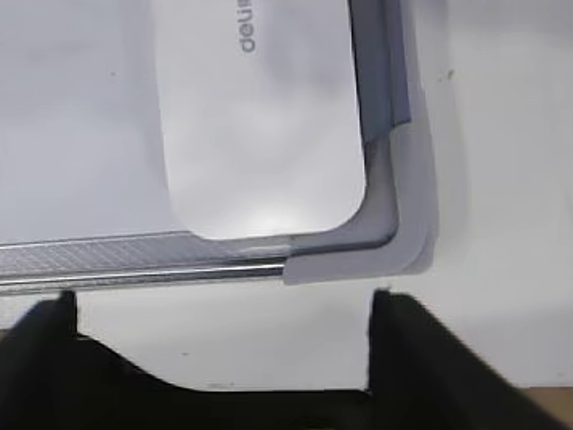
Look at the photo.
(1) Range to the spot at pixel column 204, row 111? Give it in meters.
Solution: About 0.247 m from the camera.
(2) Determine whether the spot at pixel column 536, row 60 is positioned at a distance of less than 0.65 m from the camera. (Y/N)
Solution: Y
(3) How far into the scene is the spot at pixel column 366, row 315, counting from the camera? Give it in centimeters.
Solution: The spot at pixel column 366, row 315 sits about 27.9 cm away.
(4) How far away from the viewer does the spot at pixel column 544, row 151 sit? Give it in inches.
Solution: Approximately 10.7 in.
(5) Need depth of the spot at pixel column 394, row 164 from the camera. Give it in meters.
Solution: Close to 0.261 m.
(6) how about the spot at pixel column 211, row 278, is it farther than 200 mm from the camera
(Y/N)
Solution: Y
